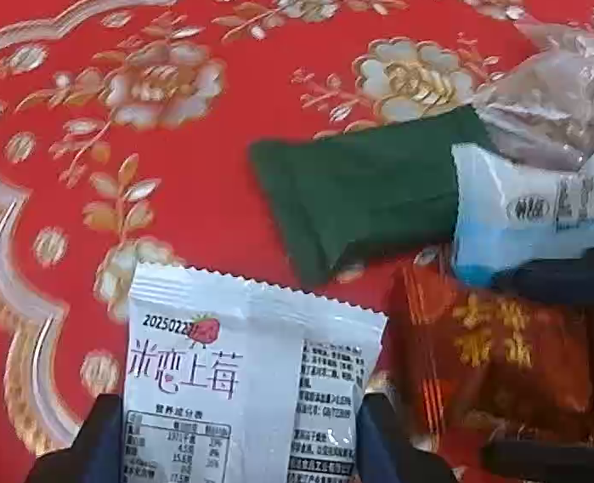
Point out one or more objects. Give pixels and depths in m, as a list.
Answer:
- white packet [238, 442]: 0.105 m

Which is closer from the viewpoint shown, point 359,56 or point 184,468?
point 184,468

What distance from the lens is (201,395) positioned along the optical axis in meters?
0.108

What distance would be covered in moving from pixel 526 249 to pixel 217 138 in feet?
0.373

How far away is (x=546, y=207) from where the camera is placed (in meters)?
0.158

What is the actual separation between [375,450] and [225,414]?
33mm

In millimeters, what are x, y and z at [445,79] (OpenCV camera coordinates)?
(69, -73, 223)

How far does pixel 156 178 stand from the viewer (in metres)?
0.172

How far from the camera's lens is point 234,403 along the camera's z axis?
4.25 inches

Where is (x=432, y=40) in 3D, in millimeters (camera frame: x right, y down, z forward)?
(68, -98, 235)

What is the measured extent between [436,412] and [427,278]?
1.57 inches

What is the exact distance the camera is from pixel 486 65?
23.5cm

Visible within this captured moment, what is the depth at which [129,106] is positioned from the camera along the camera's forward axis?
0.604 ft

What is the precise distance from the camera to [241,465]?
10.3 centimetres

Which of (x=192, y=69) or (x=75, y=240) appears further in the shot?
(x=192, y=69)

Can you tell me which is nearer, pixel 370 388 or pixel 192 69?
pixel 370 388

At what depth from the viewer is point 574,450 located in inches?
4.45

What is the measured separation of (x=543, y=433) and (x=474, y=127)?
0.118 metres
